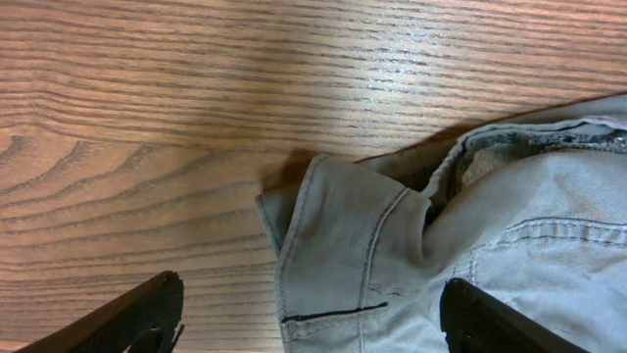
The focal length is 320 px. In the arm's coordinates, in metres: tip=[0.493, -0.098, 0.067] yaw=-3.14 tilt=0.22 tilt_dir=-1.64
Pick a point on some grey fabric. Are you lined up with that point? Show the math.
Grey fabric: at (491, 209)
Where the gripper would land: (310, 229)
Gap right in the picture ~ 0.079 m
Gap up in the picture ~ 0.010 m
Picture right, in the arm's axes = (cos(yaw), sin(yaw)) = (cos(-3.14), sin(-3.14)) = (-1.000, -0.002)
Picture up, in the arm's axes = (-sin(yaw), cos(yaw)) = (0.002, -1.000)
Move = gap right * picture right + gap up * picture up = 0.079 * (-1.000, -0.002) + 0.010 * (0.002, -1.000) = (-0.079, -0.010) m
New position = tip + move = (0.493, -0.098) + (-0.079, -0.010) = (0.414, -0.108) m
Distance to move = sqrt((-0.079)**2 + (-0.010)**2) = 0.080 m
Lined up (within 0.02 m)? 0.080 >= 0.02, so no
